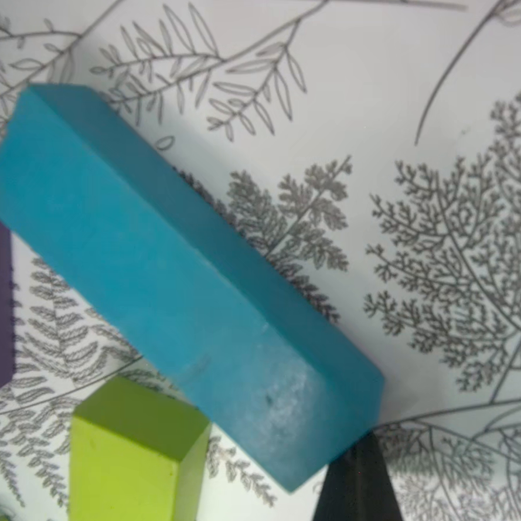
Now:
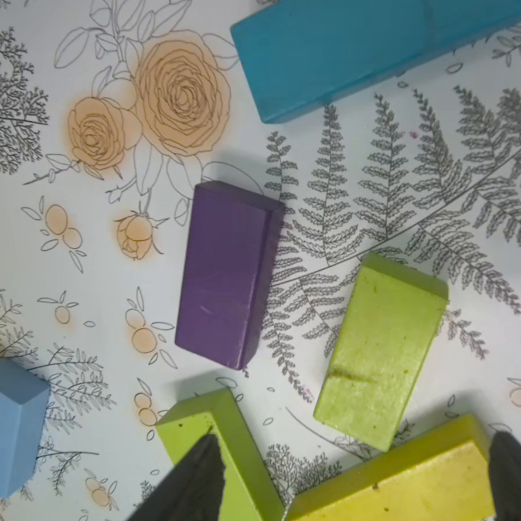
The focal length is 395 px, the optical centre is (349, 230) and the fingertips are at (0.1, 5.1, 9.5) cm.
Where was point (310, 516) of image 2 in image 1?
out of view
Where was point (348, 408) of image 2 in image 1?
out of view
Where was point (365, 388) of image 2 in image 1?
out of view
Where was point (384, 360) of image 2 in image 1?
out of view
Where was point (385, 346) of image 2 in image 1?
[121, 511]
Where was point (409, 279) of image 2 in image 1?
[134, 432]
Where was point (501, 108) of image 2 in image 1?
[233, 198]
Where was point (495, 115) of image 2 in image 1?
[227, 207]
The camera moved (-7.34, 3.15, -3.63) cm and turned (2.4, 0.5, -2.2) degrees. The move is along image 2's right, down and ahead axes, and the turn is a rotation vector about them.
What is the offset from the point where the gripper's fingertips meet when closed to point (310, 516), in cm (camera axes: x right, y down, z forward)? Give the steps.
In image 1: out of view, so can't triangulate
Estimated depth ≈ 15.8 cm
Right of the camera ≈ -1.6 cm
Down from the camera ≈ 10.7 cm
From the fingertips = (right, down, depth) − fingertips = (-1.6, 10.7, 15.8) − (0.1, 5.1, 9.5) = (-1.7, 5.6, 6.3) cm
Would the fingertips close on that exact spot? no
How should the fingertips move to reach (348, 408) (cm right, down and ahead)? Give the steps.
In image 1: out of view, so can't triangulate
Estimated depth ≈ 14.2 cm
Right of the camera ≈ 0.0 cm
Down from the camera ≈ 6.0 cm
From the fingertips = (right, down, depth) − fingertips = (0.0, 6.0, 14.2) − (0.1, 5.1, 9.5) = (-0.1, 0.9, 4.7) cm
Would the fingertips close on that exact spot? no
